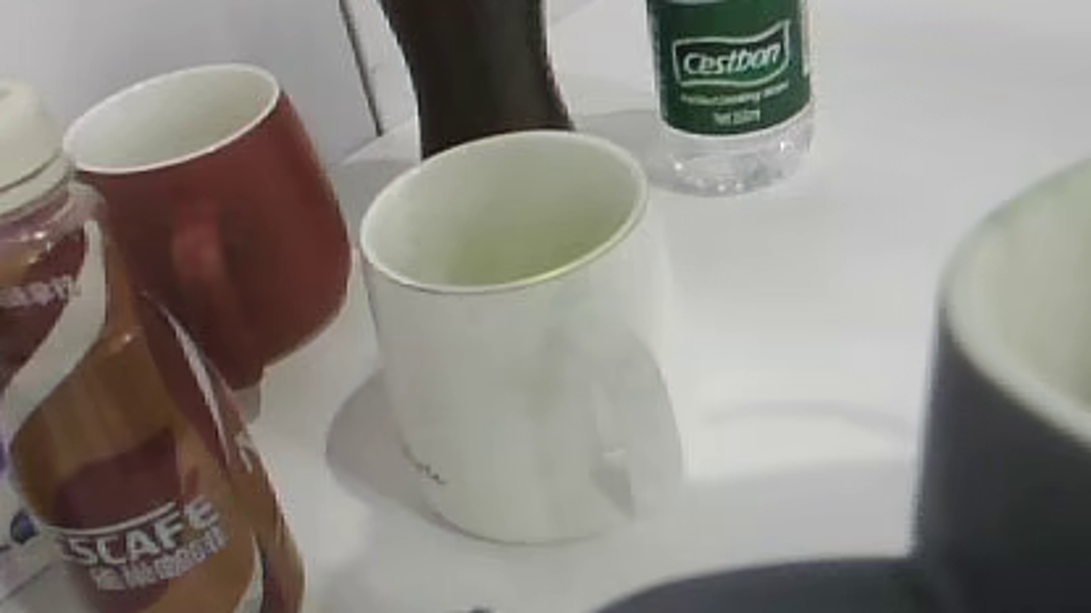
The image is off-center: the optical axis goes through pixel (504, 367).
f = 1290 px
Where in 3D space is the brown coffee bottle, relative to the camera? Use the camera axes x right, y down, z forward and give the answer in centimeters.
(-8.8, 1.4, 29.9)
